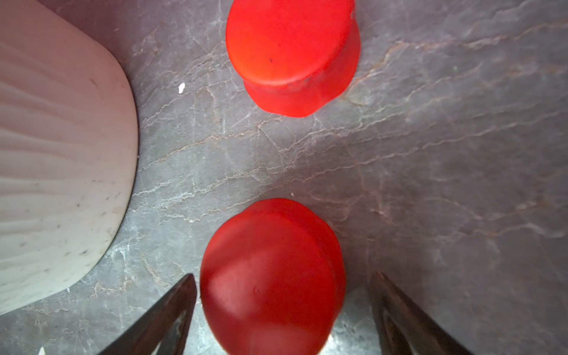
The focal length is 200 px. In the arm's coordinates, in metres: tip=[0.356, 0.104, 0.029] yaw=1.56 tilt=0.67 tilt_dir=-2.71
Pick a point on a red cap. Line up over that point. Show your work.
Red cap: at (293, 41)
Where the gripper would land: (281, 287)
Gap right in the picture: about 0.010 m
Gap up in the picture: about 0.106 m
Picture right, in the arm's axes = (cos(yaw), sin(yaw)) = (cos(1.56), sin(1.56)) = (0.011, 1.000)
Picture up, in the arm's axes = (-sin(yaw), cos(yaw)) = (-1.000, 0.011)
Move = gap right * picture right + gap up * picture up = 0.010 * (0.011, 1.000) + 0.106 * (-1.000, 0.011) = (-0.106, 0.011) m
New position = tip + move = (0.356, 0.104) + (-0.106, 0.011) = (0.250, 0.115) m
Distance to move = sqrt((-0.106)^2 + 0.011^2) = 0.107 m
Lined up to begin with (within 0.02 m)? 0.107 >= 0.02, so no
